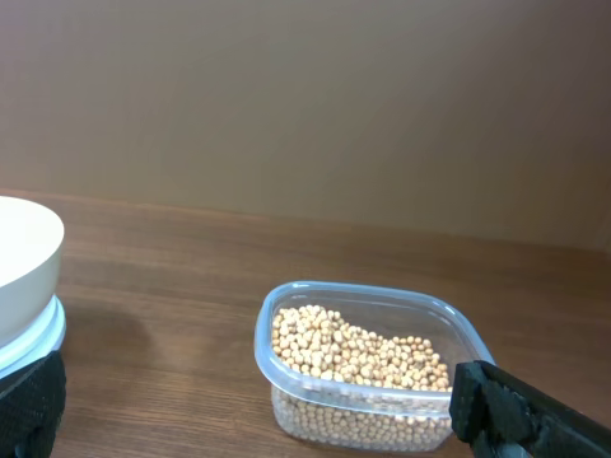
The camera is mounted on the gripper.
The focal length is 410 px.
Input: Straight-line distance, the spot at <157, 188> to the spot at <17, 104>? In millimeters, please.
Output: 226
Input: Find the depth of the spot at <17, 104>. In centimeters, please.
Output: 54.5
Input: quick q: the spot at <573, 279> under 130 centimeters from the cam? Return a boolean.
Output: true
